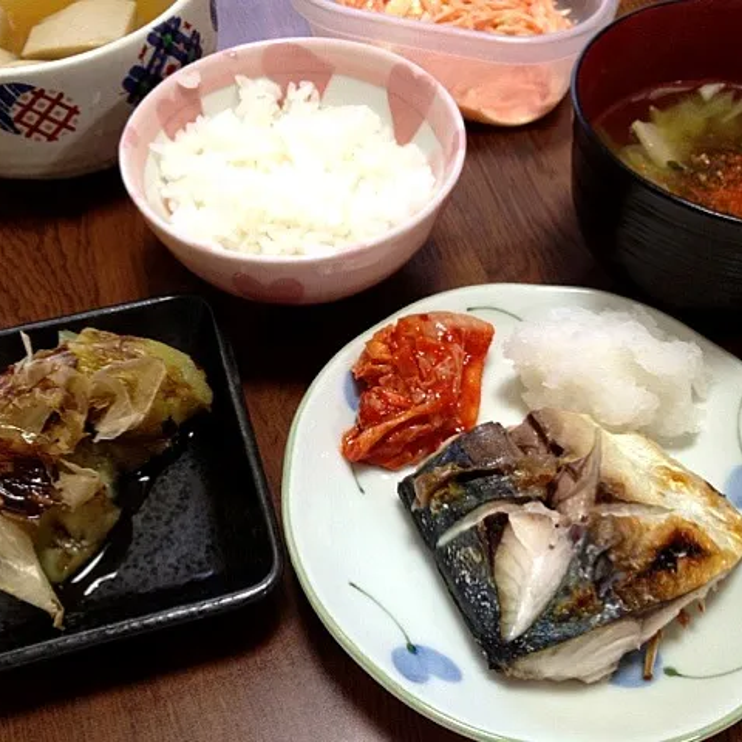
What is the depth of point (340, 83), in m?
0.351
